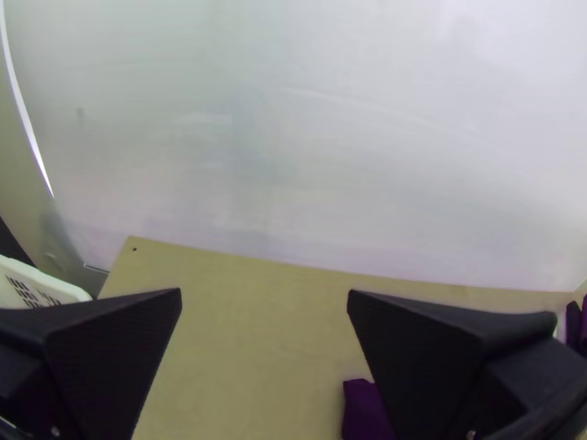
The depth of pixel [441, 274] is 619 mm.
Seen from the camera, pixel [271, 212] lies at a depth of 535 mm.
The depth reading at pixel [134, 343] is 64 mm.
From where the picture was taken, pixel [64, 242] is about 715 mm away.
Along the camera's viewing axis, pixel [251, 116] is 403 mm out.
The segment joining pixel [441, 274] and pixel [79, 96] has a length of 874 mm.
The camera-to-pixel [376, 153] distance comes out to 430 mm.
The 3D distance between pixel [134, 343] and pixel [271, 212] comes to 473 mm.
